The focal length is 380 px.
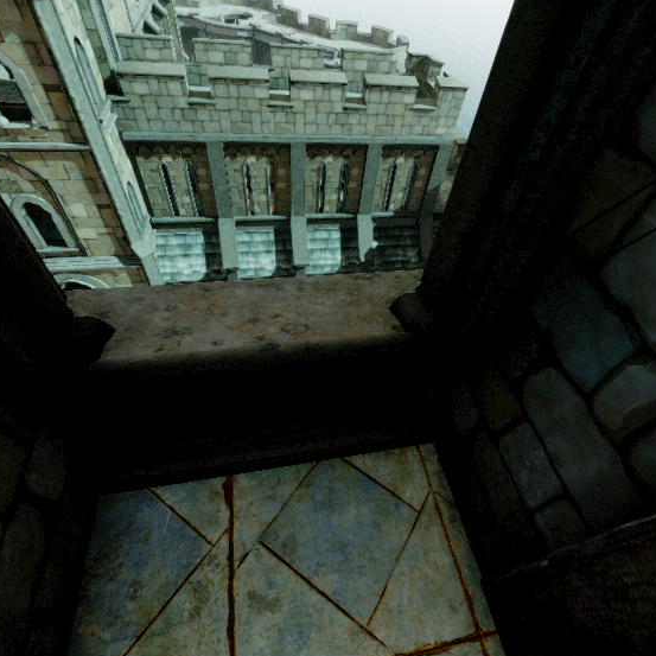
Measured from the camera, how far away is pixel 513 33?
43.0 inches

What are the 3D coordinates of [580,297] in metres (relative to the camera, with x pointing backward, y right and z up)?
(-1.23, 0.85, 0.10)

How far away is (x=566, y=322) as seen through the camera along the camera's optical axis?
1300 mm

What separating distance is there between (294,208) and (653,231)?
1742 centimetres

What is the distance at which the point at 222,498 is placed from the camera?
2.24 m

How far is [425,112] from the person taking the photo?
15.1 meters

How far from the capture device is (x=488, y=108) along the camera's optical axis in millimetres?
1237

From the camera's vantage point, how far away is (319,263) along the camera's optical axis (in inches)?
744

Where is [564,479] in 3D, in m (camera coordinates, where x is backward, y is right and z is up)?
(-1.37, 0.89, -0.57)

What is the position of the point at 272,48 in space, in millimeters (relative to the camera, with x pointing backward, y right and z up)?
(-15652, -2226, 11355)

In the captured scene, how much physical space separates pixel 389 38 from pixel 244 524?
47.9m

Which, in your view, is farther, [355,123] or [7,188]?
[355,123]

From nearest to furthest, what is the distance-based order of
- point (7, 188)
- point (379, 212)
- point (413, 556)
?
1. point (413, 556)
2. point (7, 188)
3. point (379, 212)

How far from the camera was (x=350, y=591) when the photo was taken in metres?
1.97

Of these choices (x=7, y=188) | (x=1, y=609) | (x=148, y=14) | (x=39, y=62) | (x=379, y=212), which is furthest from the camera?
(x=148, y=14)

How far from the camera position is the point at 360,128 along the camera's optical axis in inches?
598

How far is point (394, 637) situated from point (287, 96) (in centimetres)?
1623

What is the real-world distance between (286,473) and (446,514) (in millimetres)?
999

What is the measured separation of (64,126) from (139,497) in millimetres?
13454

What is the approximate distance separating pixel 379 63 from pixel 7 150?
14.1 m

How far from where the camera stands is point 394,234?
19.2 metres

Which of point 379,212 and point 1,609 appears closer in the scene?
point 1,609

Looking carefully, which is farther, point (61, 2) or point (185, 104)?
point (185, 104)
